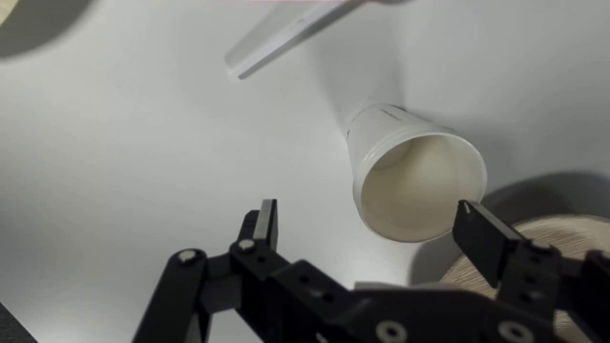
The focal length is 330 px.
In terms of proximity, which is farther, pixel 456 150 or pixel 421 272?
pixel 421 272

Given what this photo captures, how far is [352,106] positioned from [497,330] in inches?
8.62

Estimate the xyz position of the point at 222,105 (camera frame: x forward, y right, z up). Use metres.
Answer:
(0.263, -0.063, 0.052)

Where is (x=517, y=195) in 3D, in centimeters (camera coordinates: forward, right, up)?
(32.2, 21.5, -2.4)

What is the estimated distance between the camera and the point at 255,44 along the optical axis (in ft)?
0.798

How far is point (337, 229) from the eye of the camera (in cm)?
32.6

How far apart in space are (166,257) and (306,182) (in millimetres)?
163

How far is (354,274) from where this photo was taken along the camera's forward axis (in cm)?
35.6

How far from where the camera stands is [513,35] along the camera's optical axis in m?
0.253

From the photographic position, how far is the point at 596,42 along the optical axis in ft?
0.853

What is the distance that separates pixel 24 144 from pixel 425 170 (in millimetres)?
319

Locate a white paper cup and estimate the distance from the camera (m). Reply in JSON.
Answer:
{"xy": [410, 195], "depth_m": 0.236}

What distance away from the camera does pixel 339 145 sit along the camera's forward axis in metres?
0.285

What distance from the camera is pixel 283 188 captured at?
301mm

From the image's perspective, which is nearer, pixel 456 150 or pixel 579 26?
pixel 456 150

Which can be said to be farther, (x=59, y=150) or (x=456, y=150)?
(x=59, y=150)

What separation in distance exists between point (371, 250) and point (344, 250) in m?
0.029

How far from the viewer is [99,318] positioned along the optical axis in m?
0.362
